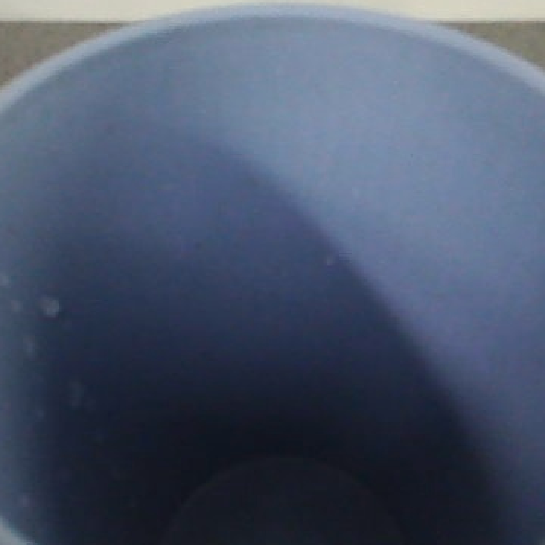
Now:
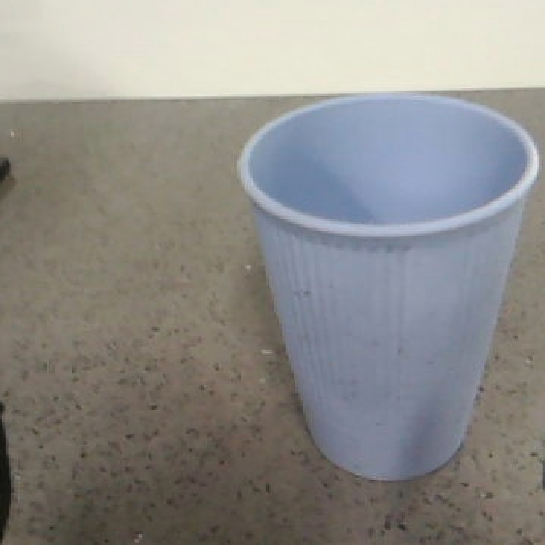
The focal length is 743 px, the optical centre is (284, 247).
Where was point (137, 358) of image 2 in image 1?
out of view
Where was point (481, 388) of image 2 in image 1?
out of view
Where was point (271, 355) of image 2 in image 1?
hidden
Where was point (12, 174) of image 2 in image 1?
out of view
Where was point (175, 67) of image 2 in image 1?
out of view
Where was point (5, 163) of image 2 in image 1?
out of view
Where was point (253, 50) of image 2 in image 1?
out of view
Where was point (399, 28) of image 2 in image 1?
out of view
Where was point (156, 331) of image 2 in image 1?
out of view
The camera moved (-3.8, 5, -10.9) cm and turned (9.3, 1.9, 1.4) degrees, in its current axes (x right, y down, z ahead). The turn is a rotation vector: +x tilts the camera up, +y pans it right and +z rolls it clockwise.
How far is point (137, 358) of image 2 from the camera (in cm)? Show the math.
Match in image 1: out of view, so can't triangulate
Depth ≈ 30.5 cm
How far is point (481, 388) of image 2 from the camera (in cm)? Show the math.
Match in image 1: out of view, so can't triangulate
Depth ≈ 27.7 cm
